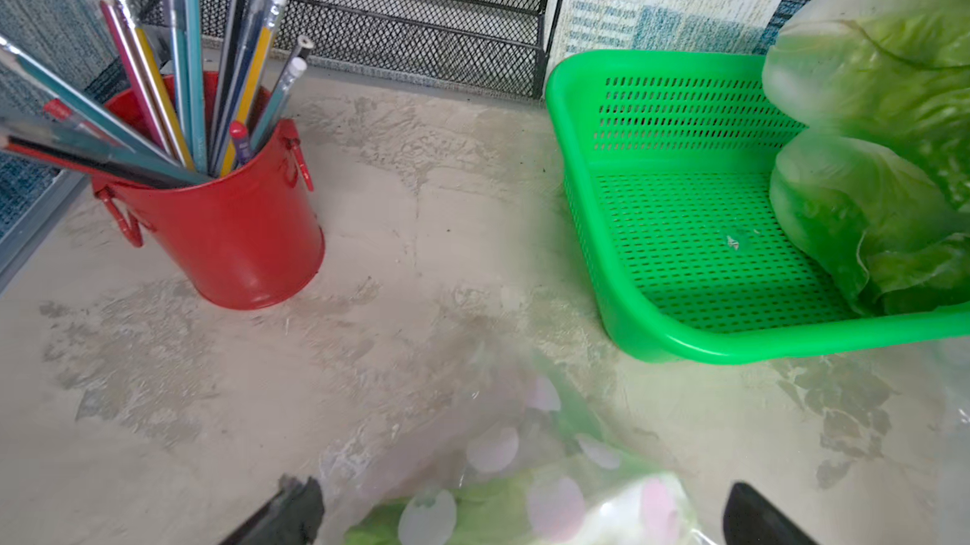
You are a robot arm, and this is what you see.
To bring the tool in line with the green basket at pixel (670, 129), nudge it right.
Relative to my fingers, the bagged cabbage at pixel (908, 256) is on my right.
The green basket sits 40.7 centimetres from the camera.
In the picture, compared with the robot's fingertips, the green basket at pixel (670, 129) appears higher.
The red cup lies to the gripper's left.
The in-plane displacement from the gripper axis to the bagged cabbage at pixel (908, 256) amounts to 28.3 centimetres right and 4.6 centimetres down.
